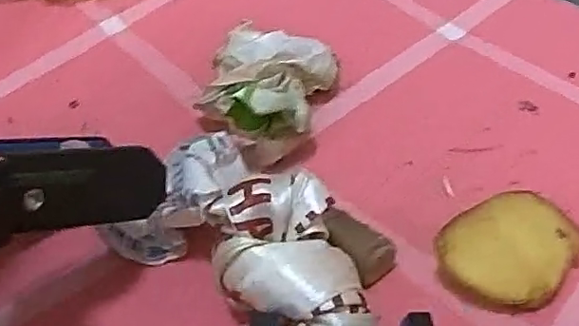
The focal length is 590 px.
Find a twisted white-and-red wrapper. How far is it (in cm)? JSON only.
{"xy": [295, 270], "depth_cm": 11.8}
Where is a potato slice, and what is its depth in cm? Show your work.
Position in the image: (509, 251)
Edge pixels: (455, 214), (561, 287)
Apparent size = √((561 - 455)² + (287 - 214)²) = 129 px
Actual size ≈ 3.3 cm
Distance from the camera = focal length · actual size / apparent size = 590 · 3.3 / 129 = 15.1 cm
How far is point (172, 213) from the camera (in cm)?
14.2
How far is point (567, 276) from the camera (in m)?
0.146
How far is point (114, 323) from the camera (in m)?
0.137
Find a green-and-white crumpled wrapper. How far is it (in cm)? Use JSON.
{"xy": [267, 80], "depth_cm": 17.5}
